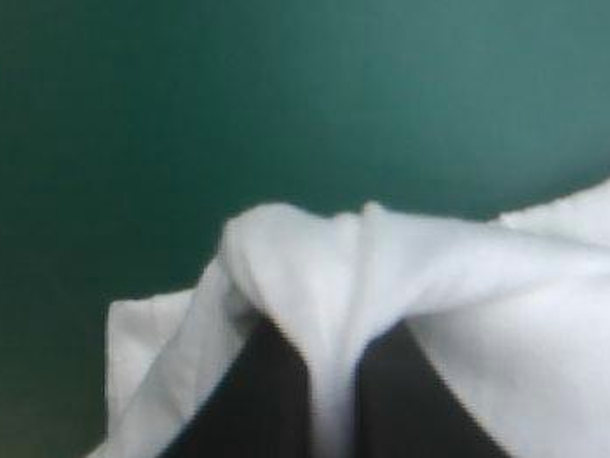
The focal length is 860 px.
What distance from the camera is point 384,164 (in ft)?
0.595

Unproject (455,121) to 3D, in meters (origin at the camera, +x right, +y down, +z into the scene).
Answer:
(0.032, -0.023, 0.181)

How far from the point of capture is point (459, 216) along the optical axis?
0.591 feet

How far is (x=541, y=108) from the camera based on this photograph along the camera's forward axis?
0.179 m

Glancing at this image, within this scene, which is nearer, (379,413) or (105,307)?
(379,413)

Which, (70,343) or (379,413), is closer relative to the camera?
(379,413)

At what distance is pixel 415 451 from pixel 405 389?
0.011 m

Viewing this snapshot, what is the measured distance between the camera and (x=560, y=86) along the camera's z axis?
17.8 centimetres

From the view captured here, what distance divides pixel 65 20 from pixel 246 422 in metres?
0.132

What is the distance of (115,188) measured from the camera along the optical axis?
188 millimetres

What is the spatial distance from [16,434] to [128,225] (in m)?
0.049

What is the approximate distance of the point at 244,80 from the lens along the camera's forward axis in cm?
18.4

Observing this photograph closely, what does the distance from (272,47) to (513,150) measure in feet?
0.183

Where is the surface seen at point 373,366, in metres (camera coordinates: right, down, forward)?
(0.007, 0.015, 0.095)

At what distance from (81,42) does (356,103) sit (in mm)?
63

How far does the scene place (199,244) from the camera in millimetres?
186

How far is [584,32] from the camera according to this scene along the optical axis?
178 mm

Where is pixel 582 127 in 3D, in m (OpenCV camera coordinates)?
(0.058, -0.021, 0.178)

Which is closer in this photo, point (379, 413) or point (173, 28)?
point (379, 413)

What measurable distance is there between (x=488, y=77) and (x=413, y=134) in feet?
0.066

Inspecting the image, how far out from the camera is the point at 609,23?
0.582 feet
